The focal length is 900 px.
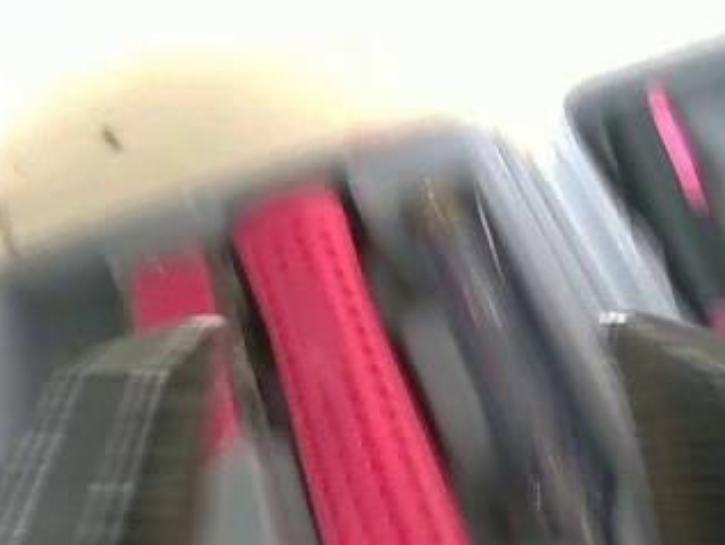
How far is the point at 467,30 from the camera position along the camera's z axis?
9.37 inches

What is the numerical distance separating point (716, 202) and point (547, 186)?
1.23 inches

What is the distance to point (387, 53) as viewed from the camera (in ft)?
0.780

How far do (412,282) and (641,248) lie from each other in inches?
1.65

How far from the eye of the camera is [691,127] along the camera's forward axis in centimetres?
18.4

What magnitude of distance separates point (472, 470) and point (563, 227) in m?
0.051

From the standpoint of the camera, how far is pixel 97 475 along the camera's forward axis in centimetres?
6.3

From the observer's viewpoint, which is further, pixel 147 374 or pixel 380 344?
pixel 380 344

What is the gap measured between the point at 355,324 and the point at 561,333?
3.6cm

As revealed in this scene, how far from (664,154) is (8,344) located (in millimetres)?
133

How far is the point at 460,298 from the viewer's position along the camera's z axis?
165mm

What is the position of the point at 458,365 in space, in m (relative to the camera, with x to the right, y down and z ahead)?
(0.017, 0.016, 0.158)

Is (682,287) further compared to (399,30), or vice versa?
(399,30)

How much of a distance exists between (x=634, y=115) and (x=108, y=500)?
0.149 meters

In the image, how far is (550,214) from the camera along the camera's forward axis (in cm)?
17.2

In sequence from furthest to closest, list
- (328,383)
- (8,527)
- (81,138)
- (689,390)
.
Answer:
(81,138) > (328,383) > (689,390) > (8,527)

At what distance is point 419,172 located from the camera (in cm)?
18.2

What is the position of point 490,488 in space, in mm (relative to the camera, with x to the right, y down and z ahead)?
(20, 34, 143)

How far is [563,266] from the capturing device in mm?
164

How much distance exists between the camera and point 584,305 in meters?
0.159

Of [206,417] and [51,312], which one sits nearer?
[206,417]

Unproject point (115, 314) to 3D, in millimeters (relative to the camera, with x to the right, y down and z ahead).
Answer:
(-49, 8, 178)

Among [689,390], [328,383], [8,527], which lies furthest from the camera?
[328,383]
